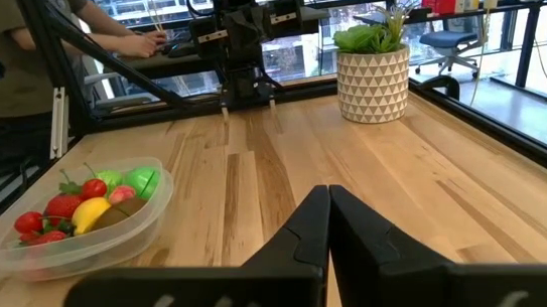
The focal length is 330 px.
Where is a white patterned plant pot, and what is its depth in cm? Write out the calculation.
Pixel: (373, 74)
Edge pixels: (337, 85), (407, 85)
Span in the image = 407 − 337 = 70 px
Real span ≈ 12.6 cm
Distance = focal length × real span ÷ span in the image = 330 × 12.6 ÷ 70 = 59.4 cm
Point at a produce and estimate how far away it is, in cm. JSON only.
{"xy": [94, 206], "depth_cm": 35.4}
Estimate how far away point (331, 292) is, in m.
0.286
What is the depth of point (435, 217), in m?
0.359
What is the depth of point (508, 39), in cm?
371.7
